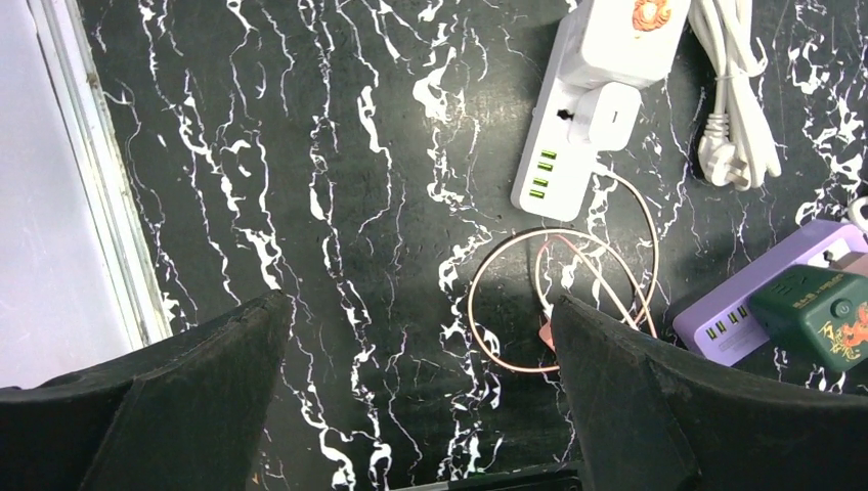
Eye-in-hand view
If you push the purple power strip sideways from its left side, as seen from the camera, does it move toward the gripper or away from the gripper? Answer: Away from the gripper
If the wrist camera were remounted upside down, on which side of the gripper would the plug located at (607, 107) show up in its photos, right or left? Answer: Left
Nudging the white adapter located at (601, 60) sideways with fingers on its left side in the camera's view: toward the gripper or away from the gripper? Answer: Away from the gripper
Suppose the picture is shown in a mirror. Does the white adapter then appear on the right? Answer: No
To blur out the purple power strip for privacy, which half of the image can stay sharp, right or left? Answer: Left
